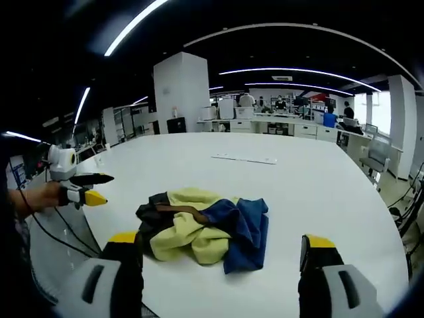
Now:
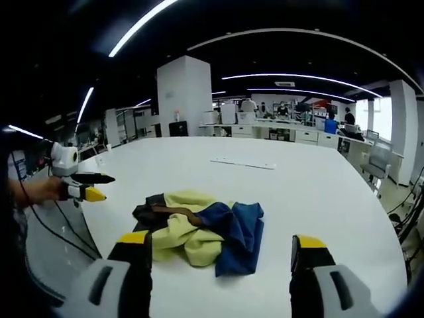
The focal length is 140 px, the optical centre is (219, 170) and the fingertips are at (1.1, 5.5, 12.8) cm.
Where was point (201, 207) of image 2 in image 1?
[205, 204]
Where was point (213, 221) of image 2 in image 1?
[219, 218]
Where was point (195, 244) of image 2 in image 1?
[202, 242]
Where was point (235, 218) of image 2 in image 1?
[241, 214]
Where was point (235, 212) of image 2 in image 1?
[240, 208]
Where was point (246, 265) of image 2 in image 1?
[253, 261]
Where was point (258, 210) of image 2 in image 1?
[263, 205]
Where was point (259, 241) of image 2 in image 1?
[265, 236]
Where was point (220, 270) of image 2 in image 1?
[229, 267]
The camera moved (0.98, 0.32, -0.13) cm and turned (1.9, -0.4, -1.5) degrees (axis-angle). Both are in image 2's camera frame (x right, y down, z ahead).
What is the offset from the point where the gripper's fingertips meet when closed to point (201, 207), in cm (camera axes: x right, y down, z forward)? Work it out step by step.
Match in image 1: (205, 204)
Lens distortion: small
Corrected for the turn = (205, 204) rotated by (-1.9, 0.4, 1.5) degrees = (205, 209)
Disparity in x = 205 - 201 = 4 px, too small to triangulate
Estimated depth: about 28.4 cm
Right of the camera: about -3.7 cm
Down from the camera: about 7.7 cm
Offset = (right, down, depth) - fingertips = (-3.7, 7.7, 28.4) - (1.1, 5.5, 12.8) = (-4.8, 2.2, 15.6) cm
Between the fingers? no
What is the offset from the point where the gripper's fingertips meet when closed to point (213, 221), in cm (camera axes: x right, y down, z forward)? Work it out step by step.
Match in image 1: (219, 218)
Lens distortion: small
Corrected for the turn = (219, 218) rotated by (-1.9, 0.4, 1.5) degrees = (219, 223)
Disparity in x = 219 - 213 = 6 px, too small to triangulate
Estimated depth: about 22.9 cm
Right of the camera: about -0.9 cm
Down from the camera: about 8.8 cm
Offset = (right, down, depth) - fingertips = (-0.9, 8.8, 22.9) - (1.1, 5.5, 12.8) = (-2.0, 3.3, 10.1) cm
Between the fingers? no
